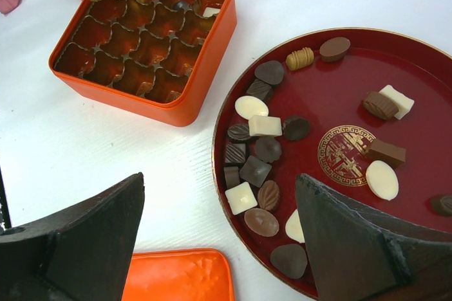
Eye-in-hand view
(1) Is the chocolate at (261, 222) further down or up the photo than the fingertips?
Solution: down
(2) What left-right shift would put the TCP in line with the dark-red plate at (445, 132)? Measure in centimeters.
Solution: 24.5cm to the right
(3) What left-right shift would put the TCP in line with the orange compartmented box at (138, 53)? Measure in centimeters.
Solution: 10.2cm to the left
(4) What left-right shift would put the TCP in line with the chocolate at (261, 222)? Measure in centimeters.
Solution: 4.2cm to the right
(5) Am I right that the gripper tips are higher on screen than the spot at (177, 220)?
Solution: yes
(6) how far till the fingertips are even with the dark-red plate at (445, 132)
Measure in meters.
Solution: 0.121m
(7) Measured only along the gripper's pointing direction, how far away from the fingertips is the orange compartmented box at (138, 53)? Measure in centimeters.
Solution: 22.7cm
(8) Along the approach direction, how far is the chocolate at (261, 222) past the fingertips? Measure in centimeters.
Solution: 3.7cm
